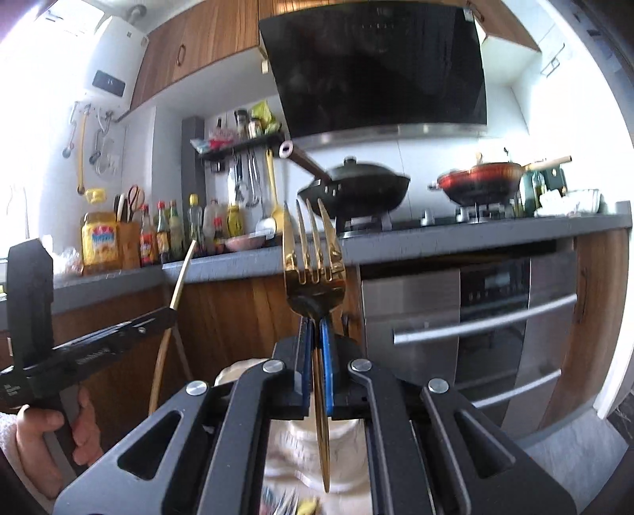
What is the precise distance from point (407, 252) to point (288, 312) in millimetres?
261

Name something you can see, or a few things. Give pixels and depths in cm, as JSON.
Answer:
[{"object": "gold fork", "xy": [317, 295], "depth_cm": 10.9}]

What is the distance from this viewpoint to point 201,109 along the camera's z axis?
0.972 meters

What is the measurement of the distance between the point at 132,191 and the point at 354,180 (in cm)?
90.1

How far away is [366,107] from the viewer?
2.726 feet

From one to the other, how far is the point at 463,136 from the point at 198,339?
128.3 centimetres

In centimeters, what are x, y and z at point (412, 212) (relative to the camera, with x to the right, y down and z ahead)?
(41.5, -19.8, 95.4)

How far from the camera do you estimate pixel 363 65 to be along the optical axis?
702mm

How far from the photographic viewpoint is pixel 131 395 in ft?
1.172

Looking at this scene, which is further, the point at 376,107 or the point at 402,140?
the point at 402,140

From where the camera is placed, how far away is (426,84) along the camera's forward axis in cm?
71.8

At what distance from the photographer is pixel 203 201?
108.7cm

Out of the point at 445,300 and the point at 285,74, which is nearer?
the point at 445,300

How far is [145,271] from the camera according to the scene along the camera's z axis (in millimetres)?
457

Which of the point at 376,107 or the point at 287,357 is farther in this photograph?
the point at 376,107

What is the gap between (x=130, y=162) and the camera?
2.803 ft

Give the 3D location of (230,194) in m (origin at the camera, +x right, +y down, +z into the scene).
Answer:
(-0.390, -0.306, 1.065)

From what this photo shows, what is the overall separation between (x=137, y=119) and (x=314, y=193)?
105.0cm
